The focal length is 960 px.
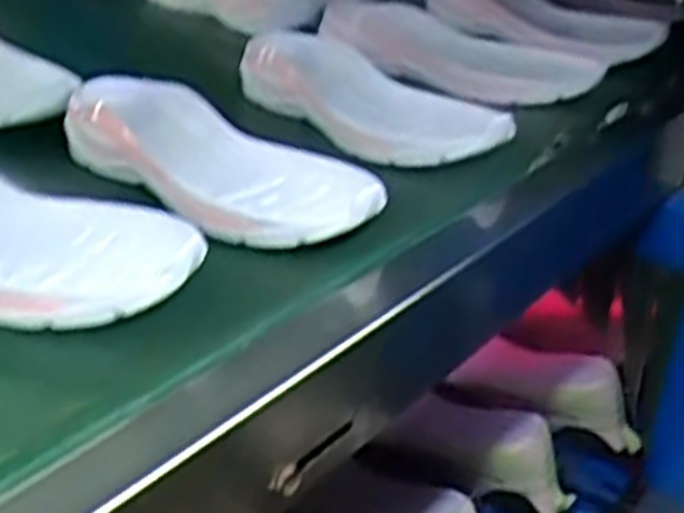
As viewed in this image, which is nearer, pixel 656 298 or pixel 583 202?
pixel 583 202

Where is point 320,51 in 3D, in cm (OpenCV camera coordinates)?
(-1.6, -15.4, 72.1)

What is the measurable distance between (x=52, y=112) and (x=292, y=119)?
173mm

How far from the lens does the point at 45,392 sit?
18.23 inches

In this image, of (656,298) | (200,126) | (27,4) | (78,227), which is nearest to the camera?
(78,227)

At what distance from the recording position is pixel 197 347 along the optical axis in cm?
48.4

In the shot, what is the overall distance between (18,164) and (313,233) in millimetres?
267

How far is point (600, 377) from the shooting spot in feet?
2.958

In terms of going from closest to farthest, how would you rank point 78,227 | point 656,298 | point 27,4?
point 78,227, point 656,298, point 27,4

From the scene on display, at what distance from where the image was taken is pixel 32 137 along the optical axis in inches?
27.06

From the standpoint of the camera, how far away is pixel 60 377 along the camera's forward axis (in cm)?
47.1

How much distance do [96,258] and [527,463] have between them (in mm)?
476

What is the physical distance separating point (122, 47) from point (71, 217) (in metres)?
0.549

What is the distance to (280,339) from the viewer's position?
0.510 m

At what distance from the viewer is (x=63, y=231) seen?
545mm

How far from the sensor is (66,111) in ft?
2.202

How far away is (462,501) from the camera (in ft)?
2.645

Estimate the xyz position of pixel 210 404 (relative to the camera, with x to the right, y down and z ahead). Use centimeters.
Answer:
(-7.2, 8.1, 52.8)

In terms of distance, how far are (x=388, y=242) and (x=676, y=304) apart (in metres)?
0.427

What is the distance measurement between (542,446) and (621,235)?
200 millimetres

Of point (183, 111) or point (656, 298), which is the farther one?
point (656, 298)

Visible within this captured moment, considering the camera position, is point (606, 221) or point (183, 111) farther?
point (606, 221)

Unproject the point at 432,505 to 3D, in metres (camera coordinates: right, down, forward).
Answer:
(0.076, 0.211, 0.812)
